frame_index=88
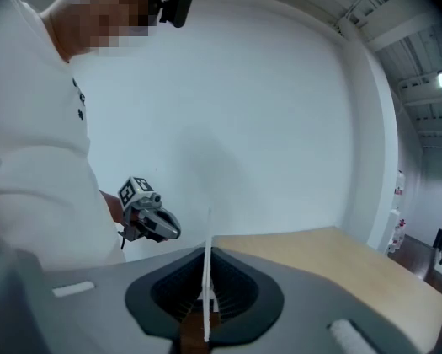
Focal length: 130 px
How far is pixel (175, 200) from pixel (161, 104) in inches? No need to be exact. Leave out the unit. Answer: 22
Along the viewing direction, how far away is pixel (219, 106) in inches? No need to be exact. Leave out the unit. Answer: 26
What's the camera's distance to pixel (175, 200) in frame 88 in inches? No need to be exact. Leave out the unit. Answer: 26
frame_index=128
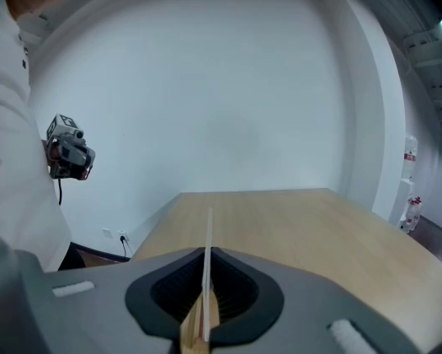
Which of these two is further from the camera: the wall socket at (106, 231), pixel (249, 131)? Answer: wall socket at (106, 231)
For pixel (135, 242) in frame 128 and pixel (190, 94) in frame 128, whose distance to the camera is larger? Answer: pixel (135, 242) in frame 128
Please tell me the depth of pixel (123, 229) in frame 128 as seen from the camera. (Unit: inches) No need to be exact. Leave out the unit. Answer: 30
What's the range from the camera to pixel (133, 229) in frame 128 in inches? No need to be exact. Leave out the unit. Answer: 30
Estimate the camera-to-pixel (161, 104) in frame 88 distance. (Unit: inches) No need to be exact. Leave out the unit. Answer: 24
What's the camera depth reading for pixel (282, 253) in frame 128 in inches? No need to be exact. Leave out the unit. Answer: 12
